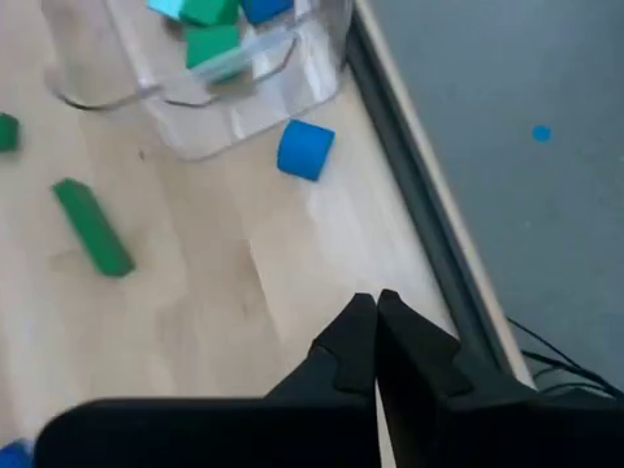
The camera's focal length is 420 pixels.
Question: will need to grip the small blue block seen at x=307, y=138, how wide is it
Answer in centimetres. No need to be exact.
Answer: 3

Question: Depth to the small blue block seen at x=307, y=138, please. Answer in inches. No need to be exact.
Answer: 11

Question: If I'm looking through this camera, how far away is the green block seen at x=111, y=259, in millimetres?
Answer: 284

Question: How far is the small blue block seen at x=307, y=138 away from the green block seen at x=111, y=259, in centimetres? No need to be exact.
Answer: 16

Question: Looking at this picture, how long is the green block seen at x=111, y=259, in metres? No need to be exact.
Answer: 0.08

